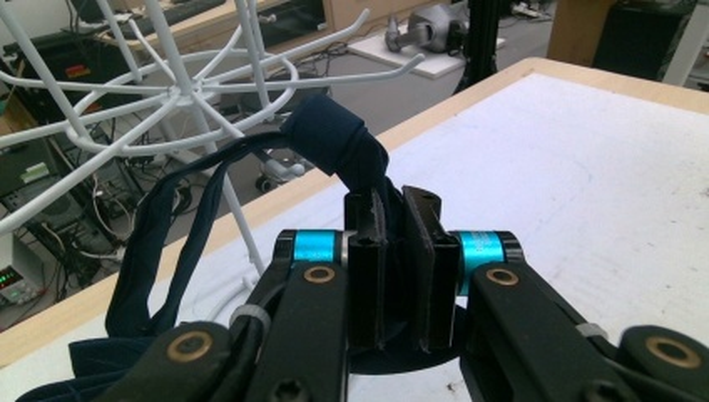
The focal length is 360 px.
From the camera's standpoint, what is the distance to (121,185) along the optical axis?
1435 mm

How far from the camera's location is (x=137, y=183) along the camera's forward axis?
1.49 m

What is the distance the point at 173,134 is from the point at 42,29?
1353 mm

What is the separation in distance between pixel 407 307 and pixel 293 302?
37mm

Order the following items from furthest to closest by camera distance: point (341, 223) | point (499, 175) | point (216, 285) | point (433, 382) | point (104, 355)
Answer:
1. point (499, 175)
2. point (341, 223)
3. point (216, 285)
4. point (433, 382)
5. point (104, 355)

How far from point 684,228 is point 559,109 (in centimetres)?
24.1

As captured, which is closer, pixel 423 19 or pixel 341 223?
pixel 341 223

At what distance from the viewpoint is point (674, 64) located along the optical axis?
1.76m

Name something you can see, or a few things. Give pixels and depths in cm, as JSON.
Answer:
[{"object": "dark navy fabric strap", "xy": [335, 146], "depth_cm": 9.9}]

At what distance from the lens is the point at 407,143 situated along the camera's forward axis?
1.604 feet

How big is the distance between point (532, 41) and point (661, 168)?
273.7 centimetres

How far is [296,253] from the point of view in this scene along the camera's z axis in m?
0.09

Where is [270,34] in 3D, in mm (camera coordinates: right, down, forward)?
(-633, -1245, 2702)

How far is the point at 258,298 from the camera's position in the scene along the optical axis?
7.3 centimetres

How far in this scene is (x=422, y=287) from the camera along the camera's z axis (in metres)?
0.08

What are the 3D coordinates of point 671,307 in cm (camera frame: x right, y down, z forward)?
(24.0, 8.0, 27.3)

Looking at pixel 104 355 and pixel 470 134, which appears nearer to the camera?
pixel 104 355

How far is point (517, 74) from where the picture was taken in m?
0.65
